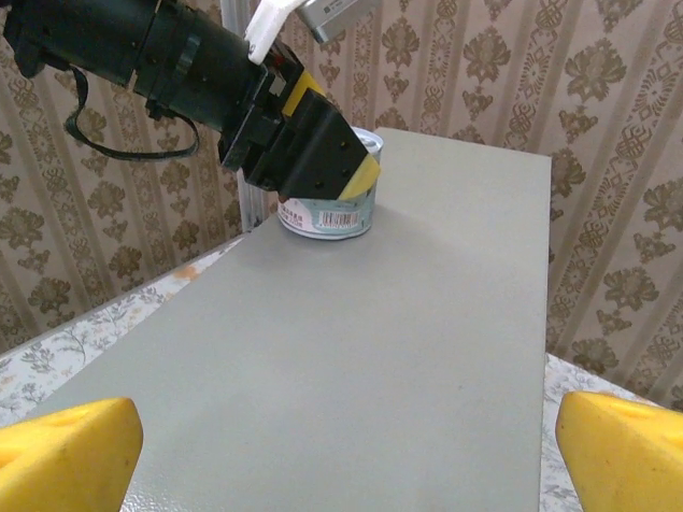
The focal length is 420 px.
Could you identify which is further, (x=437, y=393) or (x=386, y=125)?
(x=386, y=125)

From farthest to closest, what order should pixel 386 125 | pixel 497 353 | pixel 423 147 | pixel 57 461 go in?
pixel 386 125 → pixel 423 147 → pixel 497 353 → pixel 57 461

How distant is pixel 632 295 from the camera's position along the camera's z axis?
59.7cm

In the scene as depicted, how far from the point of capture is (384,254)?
0.30 m

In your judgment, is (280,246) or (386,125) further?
(386,125)

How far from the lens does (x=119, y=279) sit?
84.8cm

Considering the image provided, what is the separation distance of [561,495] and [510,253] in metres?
0.38

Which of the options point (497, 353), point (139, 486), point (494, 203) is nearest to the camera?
point (139, 486)

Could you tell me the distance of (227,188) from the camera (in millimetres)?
982

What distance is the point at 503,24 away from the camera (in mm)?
556

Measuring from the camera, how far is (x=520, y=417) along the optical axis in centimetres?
18.8

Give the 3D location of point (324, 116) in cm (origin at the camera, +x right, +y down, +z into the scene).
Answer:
(-0.9, -7.6, 22.9)

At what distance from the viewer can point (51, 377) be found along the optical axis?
2.039 ft

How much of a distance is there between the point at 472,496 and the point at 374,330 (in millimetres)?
96

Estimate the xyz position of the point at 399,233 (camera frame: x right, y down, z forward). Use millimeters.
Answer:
(44, -17, 322)

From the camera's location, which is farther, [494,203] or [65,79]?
[65,79]

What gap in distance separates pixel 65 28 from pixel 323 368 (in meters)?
0.20

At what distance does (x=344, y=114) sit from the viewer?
2.559 feet

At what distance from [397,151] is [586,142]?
280 millimetres

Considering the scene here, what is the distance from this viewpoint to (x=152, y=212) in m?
0.85

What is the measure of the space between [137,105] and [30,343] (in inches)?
18.00

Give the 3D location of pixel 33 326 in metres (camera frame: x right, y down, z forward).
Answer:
(-0.550, 0.126, 0.745)

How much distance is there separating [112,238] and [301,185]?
2.269ft
